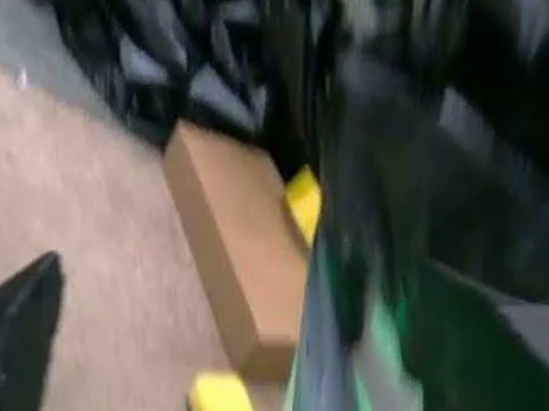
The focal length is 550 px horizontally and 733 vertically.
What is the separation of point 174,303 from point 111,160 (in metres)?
0.189

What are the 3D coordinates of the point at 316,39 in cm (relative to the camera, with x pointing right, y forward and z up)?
(5.5, 84.3, 17.8)

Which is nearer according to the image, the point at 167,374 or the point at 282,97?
the point at 167,374

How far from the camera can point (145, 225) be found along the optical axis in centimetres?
70.5

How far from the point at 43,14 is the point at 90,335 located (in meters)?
0.478

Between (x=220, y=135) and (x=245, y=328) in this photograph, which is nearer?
(x=245, y=328)

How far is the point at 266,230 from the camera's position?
76.6 cm

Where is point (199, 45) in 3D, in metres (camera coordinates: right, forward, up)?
(-0.118, 0.855, 0.183)

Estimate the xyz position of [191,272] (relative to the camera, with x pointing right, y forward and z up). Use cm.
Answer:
(-11.1, 71.0, -6.5)

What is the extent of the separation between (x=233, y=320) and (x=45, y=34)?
0.450 meters

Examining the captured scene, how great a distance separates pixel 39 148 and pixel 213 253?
0.239m

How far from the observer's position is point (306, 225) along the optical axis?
80.0 cm

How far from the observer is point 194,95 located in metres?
0.822

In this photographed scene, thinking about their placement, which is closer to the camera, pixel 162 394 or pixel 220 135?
pixel 162 394

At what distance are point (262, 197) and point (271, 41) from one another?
0.179 meters

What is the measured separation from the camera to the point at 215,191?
0.746 m

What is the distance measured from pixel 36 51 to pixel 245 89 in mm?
312

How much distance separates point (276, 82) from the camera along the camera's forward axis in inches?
34.09

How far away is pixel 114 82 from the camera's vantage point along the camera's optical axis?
82.2cm

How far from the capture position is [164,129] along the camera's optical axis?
820 millimetres

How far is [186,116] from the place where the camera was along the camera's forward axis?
82.2cm
